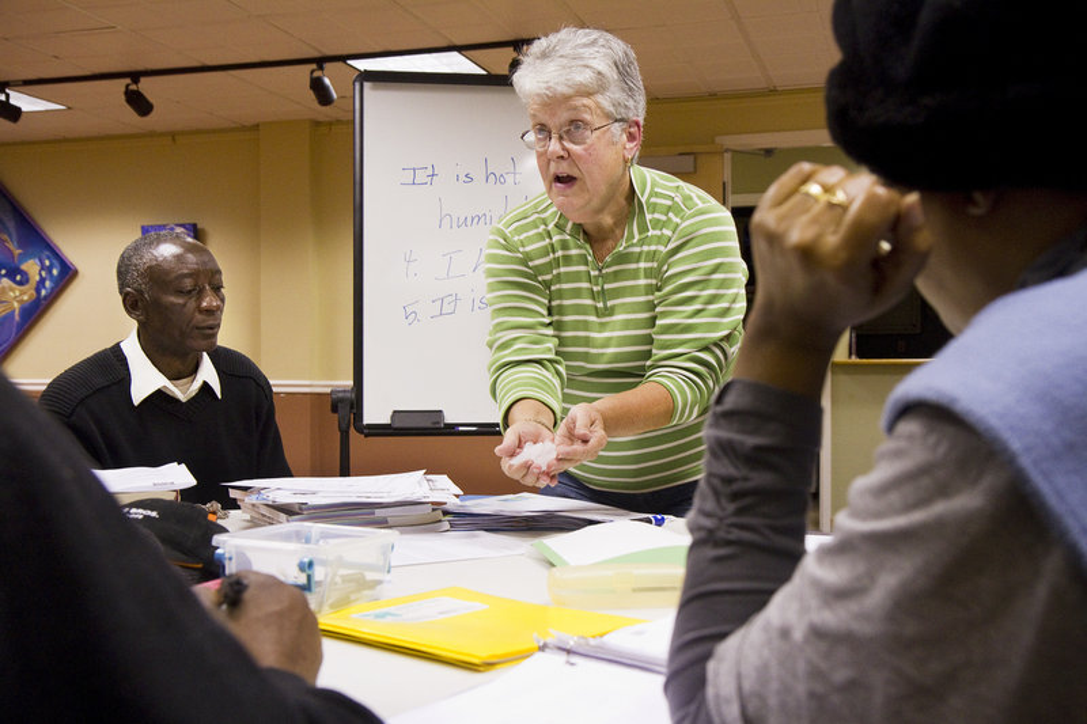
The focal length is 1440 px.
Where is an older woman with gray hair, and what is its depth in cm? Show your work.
Position in the image: (608, 294)
Edge pixels: (587, 29), (624, 505)
Apparent span = √((624 - 587)² + (505 - 29)²) = 477 px
Actual span ≈ 67.6 cm
Depth = focal length · actual span / apparent span = 1440 · 67.6 / 477 = 204.1 cm
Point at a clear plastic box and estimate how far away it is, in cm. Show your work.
Position in the image: (313, 560)
Edge pixels: (212, 544), (389, 568)
Apparent span = √((389 - 212)² + (568 - 544)²) = 179 px
Actual span ≈ 19.4 cm
Depth = focal length · actual span / apparent span = 1440 · 19.4 / 179 = 156.1 cm
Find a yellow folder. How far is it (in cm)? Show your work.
Position in the image: (465, 625)
Edge pixels: (318, 622), (639, 622)
Apparent span = 639 - 318 = 321 px
Actual span ≈ 32.4 cm
Depth = focal length · actual span / apparent span = 1440 · 32.4 / 321 = 145.3 cm
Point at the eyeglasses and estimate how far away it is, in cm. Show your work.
Position in the image: (564, 135)
Edge pixels: (522, 140), (625, 121)
Apparent span = √((625 - 522)² + (140 - 121)²) = 105 px
Actual span ≈ 14.7 cm
Depth = focal length · actual span / apparent span = 1440 · 14.7 / 105 = 201.6 cm
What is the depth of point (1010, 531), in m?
0.959
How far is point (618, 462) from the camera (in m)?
2.069
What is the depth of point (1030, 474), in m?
0.947
